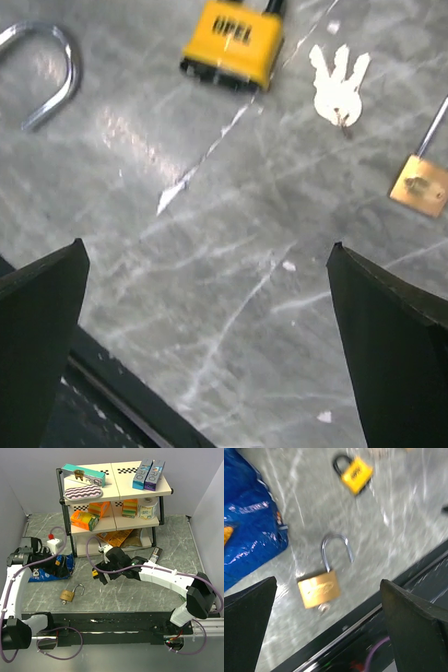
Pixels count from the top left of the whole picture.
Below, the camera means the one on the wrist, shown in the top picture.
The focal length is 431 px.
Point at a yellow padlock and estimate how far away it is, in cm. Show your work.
Pixel: (235, 36)
Endpoints: (201, 12), (283, 37)
Size in pixels = sqrt((283 - 201)**2 + (37 - 12)**2) = 86 px
Real size ~ 4.5 cm
Distance = focal length * real size / size in pixels = 431 * 4.5 / 86 = 22.6 cm
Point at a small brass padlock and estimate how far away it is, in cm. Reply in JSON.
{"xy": [433, 166], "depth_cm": 23.5}
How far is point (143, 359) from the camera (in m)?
0.30
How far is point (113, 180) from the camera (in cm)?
27.8
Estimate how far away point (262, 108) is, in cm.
25.5
